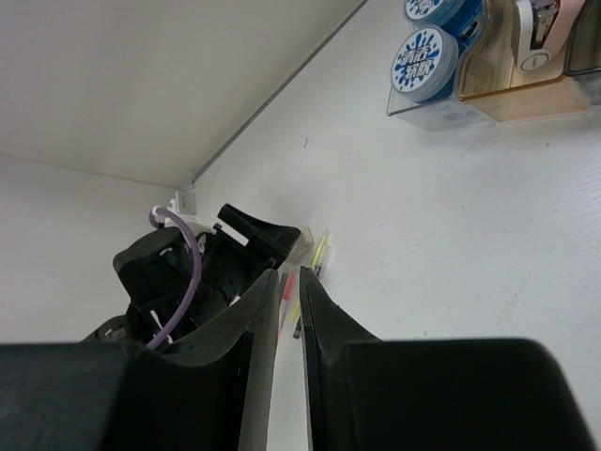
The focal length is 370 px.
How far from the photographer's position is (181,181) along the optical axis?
1011 mm

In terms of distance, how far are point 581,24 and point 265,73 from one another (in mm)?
516

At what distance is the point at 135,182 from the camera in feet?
3.25

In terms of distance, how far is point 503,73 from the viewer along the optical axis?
34.1cm

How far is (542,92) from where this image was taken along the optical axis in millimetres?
270

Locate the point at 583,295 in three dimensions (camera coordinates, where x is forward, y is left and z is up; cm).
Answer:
(27.3, -20.9, -5.0)

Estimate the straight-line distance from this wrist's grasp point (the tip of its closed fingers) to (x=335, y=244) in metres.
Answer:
0.35

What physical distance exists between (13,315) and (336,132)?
726mm

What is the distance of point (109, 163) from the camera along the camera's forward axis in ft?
2.93

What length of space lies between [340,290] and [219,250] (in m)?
0.16

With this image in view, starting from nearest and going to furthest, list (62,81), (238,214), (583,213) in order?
(583,213) → (238,214) → (62,81)

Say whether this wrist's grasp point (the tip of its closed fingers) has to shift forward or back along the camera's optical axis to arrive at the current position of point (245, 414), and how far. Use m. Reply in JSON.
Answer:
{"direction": "back", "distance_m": 0.077}

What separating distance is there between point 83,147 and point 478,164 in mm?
824

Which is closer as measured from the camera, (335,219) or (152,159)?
(335,219)

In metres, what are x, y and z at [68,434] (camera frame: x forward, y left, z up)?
(0.029, 0.019, -0.016)

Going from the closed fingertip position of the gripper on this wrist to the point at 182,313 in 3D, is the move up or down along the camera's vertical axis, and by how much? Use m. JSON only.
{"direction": "down", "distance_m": 0.062}

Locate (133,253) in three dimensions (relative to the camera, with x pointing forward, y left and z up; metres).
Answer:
(0.345, 0.157, -0.023)

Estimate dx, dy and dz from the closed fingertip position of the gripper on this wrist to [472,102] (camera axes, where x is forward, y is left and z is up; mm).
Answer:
(157, -147, 123)

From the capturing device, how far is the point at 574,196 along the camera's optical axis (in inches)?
11.31

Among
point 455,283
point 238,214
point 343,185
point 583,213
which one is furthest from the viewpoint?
point 343,185

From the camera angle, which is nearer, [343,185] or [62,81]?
[343,185]

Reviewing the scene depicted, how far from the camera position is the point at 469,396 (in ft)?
0.10

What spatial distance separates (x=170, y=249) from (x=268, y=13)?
0.41 m

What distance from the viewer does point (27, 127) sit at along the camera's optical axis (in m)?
0.75

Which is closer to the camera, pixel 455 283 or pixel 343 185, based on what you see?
pixel 455 283

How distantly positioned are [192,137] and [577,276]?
0.76 meters

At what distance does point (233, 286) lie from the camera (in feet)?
1.37
